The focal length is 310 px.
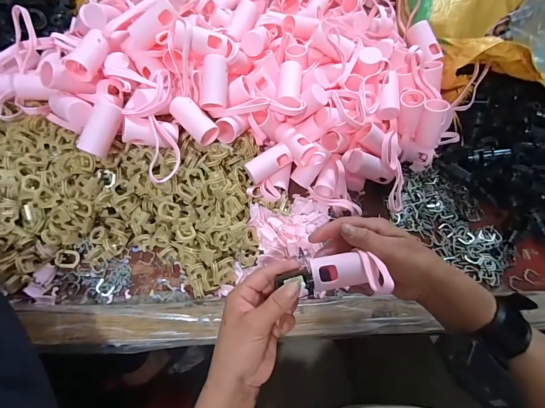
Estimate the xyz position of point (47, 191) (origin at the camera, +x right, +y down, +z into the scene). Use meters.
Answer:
(-0.276, -0.015, 0.378)

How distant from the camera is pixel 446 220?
0.446 metres

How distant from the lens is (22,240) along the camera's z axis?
0.378 metres

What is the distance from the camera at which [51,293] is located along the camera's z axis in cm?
37.4

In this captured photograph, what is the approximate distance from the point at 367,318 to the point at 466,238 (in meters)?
0.193

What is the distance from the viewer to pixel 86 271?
388 millimetres

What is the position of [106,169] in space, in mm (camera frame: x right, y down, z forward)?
(-210, -44, 392)

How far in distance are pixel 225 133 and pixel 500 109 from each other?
0.413 m

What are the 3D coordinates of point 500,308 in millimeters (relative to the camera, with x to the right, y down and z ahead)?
(208, 96, 281)

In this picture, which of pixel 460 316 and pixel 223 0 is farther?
pixel 223 0

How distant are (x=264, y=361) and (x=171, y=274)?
0.175 metres

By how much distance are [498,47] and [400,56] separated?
4.89 inches

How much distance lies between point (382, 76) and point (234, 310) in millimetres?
364

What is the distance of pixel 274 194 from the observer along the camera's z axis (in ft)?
1.381

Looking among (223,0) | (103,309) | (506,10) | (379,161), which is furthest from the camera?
(223,0)

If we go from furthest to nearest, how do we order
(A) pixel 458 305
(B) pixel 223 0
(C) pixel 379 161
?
(B) pixel 223 0, (C) pixel 379 161, (A) pixel 458 305

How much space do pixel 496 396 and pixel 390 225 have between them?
0.537ft

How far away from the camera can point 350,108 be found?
438mm

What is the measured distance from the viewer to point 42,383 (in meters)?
0.267

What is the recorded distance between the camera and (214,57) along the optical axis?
0.373 meters

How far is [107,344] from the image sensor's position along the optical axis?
35.1 cm

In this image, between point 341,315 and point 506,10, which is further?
point 506,10

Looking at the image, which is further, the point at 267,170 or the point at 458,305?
the point at 267,170
